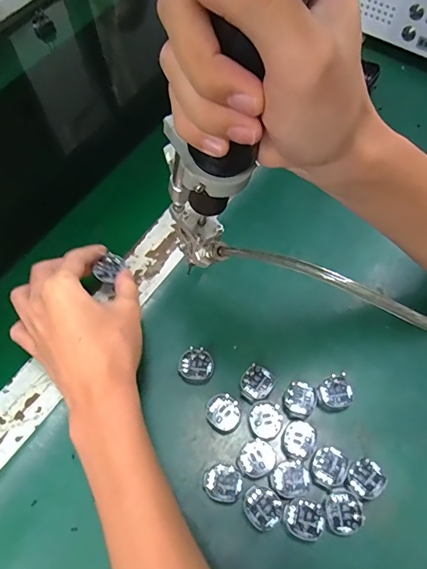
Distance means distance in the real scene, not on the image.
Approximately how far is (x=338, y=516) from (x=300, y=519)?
1.03 inches

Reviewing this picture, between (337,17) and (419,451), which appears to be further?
(419,451)

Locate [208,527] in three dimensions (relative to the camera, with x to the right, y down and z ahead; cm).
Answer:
(-0.3, 16.8, 29.3)

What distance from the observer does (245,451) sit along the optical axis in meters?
0.32

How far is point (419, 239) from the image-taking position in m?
0.26

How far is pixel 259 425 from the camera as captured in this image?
327mm

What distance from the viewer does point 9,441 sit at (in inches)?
13.12

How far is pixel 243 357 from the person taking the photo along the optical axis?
0.36 meters

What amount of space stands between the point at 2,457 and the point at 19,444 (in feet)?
0.05

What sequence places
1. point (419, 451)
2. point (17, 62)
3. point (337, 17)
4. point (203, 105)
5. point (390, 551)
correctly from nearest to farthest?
point (337, 17)
point (203, 105)
point (390, 551)
point (419, 451)
point (17, 62)

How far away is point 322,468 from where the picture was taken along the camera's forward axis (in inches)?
12.21

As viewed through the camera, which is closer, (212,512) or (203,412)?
(212,512)

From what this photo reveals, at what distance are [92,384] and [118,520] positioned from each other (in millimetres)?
81

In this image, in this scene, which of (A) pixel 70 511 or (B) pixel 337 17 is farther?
(A) pixel 70 511

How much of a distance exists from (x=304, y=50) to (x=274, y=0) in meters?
0.02

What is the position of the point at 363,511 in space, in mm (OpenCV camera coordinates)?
(106, 160, 299)

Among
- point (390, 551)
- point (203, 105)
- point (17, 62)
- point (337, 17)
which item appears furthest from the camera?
point (17, 62)

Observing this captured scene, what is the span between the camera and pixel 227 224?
40.7 cm

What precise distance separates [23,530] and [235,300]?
235 millimetres

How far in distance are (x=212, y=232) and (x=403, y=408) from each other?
211 mm

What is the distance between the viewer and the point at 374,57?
55.1cm

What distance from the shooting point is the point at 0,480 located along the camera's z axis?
32.0cm

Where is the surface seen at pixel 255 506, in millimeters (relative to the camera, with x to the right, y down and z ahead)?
(29, 156, 299)
